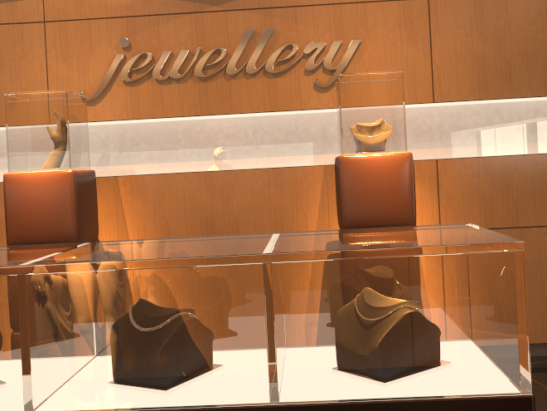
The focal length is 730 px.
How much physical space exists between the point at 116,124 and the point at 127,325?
369cm

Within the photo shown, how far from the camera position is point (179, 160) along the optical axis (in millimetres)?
5330

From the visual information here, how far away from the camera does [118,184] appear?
211 inches

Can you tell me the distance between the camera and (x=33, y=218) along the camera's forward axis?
4.56m

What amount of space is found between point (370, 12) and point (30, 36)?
248 cm

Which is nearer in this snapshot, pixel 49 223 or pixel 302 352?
pixel 302 352

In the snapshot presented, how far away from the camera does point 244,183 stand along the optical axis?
209 inches

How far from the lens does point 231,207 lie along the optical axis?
17.5 feet

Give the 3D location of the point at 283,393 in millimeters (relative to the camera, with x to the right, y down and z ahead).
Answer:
(24, 463, 1833)

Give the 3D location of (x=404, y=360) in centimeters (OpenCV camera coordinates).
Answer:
(32, 38, 181)

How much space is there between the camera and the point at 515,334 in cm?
180

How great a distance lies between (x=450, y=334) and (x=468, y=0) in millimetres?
3919

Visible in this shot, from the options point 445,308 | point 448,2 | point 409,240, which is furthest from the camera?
point 448,2

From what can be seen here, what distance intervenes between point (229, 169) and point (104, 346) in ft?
11.6

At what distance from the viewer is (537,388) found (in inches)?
181

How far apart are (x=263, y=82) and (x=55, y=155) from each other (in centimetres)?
157

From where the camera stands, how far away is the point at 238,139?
209 inches

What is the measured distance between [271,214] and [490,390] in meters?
3.57

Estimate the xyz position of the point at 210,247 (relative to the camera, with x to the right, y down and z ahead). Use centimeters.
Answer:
(-17, 12, 203)

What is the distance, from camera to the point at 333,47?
5191 millimetres

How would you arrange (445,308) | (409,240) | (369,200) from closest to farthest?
(445,308)
(409,240)
(369,200)

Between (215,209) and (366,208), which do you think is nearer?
(366,208)

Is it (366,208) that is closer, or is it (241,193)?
(366,208)
